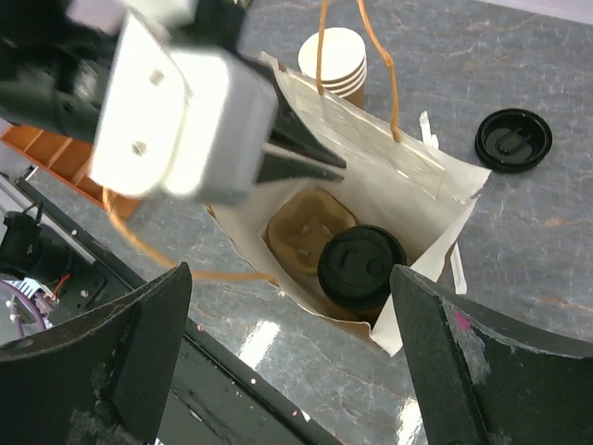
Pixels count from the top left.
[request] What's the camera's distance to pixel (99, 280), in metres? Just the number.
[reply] 0.573
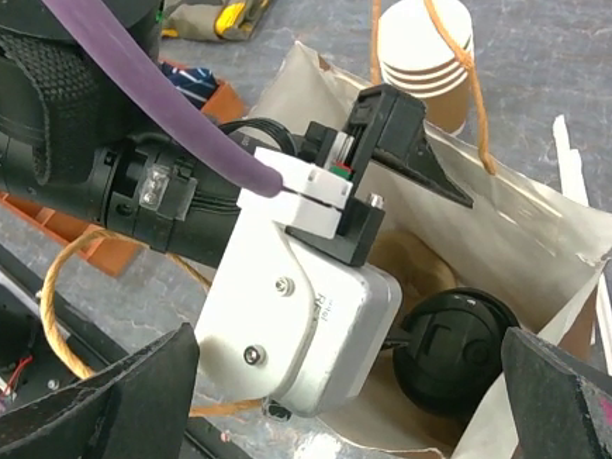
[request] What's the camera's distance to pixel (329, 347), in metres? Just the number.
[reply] 0.135
